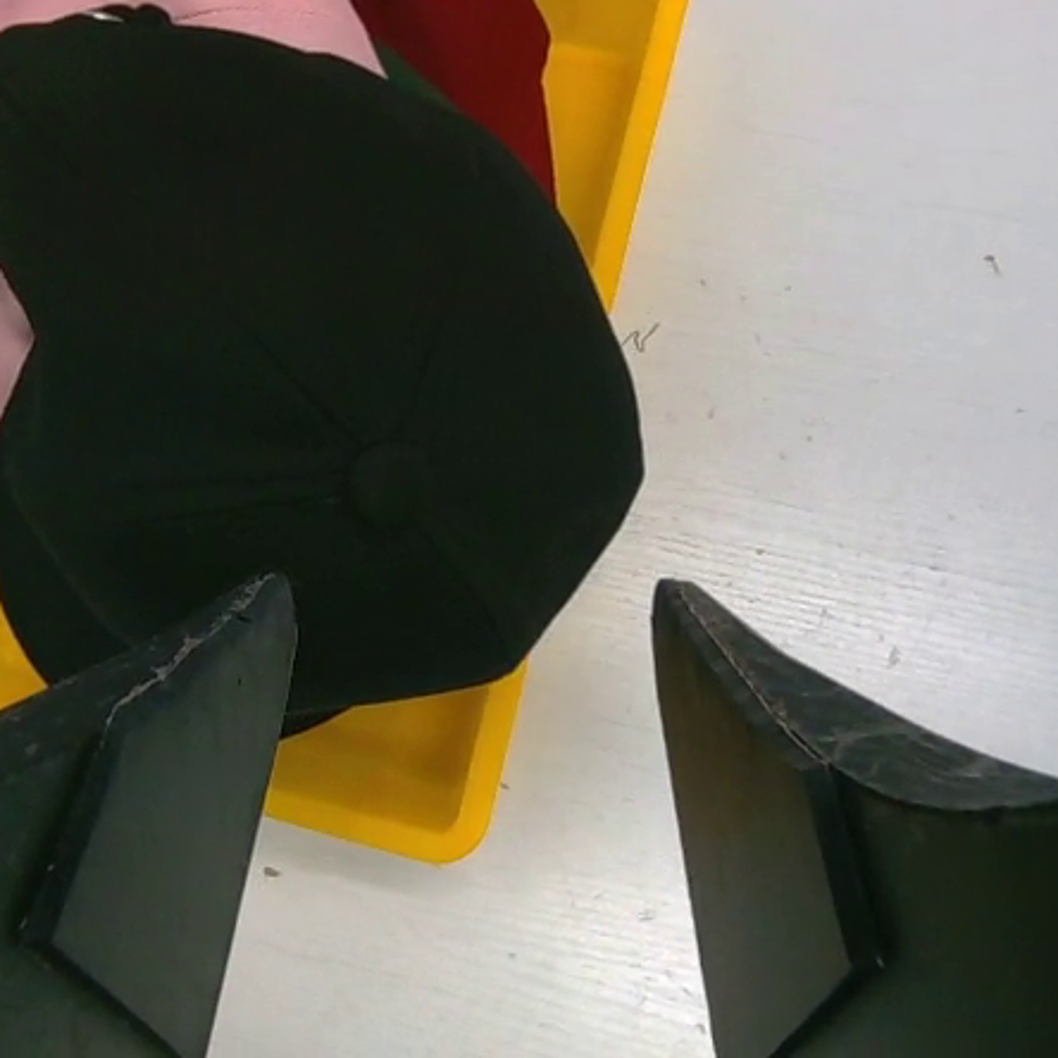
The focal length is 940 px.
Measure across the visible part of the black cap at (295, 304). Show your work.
Physical span ≈ 15.4 cm
Edge pixels: (271, 43), (333, 710)
Span in the image = sqrt((333 - 271)^2 + (710 - 43)^2) = 670 px
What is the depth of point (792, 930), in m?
0.08
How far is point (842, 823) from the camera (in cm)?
6.6
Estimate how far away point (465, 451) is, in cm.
19.3
